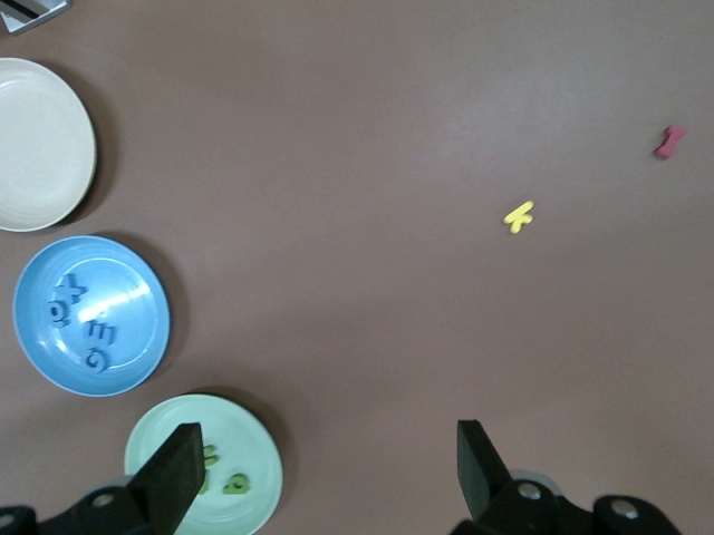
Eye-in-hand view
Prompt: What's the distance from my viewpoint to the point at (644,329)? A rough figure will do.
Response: ~49 cm

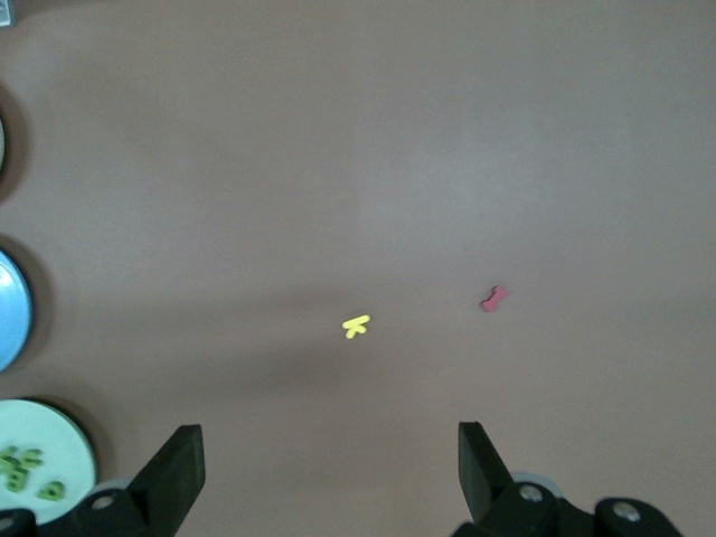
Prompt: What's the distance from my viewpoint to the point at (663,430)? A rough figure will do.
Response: ~54 cm

